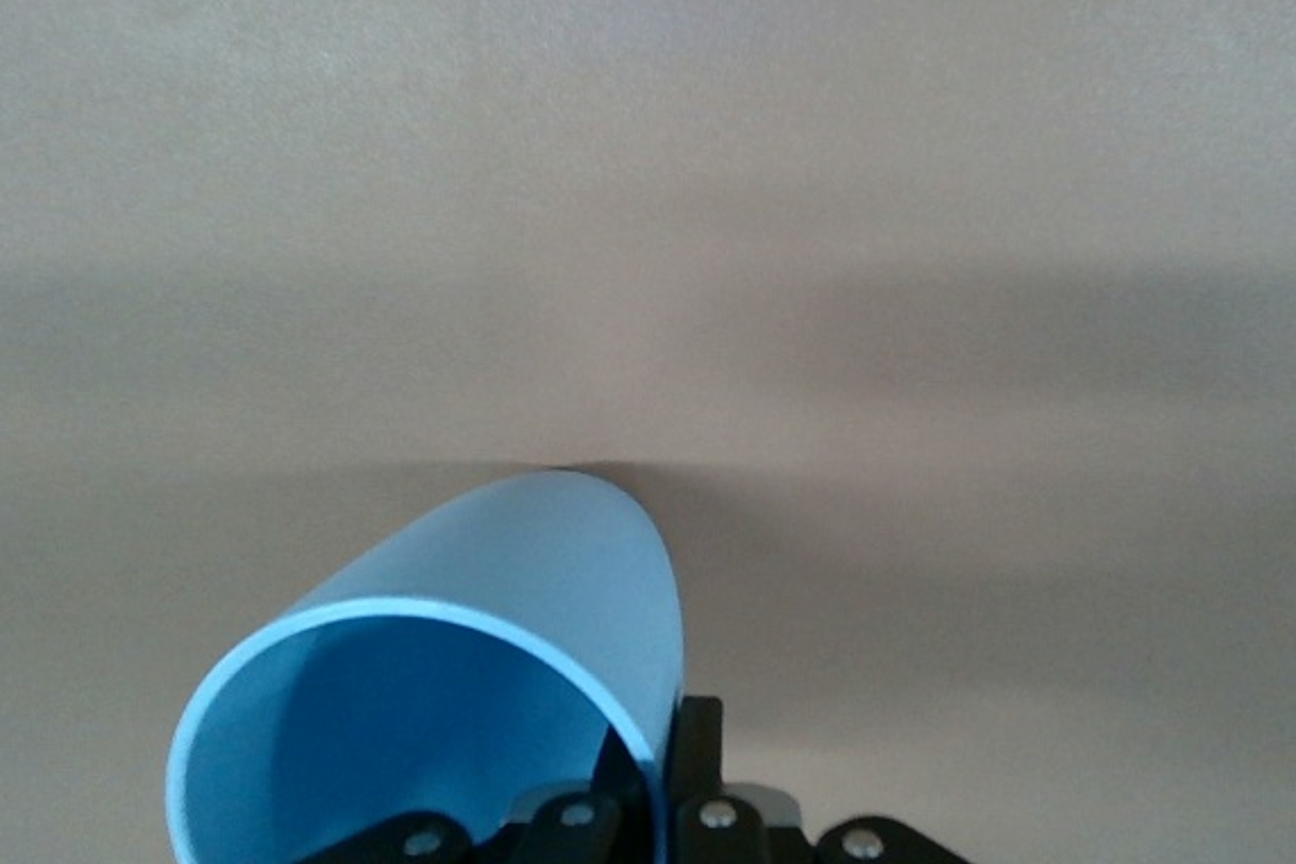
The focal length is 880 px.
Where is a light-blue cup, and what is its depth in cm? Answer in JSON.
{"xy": [457, 676], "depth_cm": 20.4}
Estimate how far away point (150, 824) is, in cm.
26.6
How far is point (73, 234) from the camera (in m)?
0.212
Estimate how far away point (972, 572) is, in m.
0.232
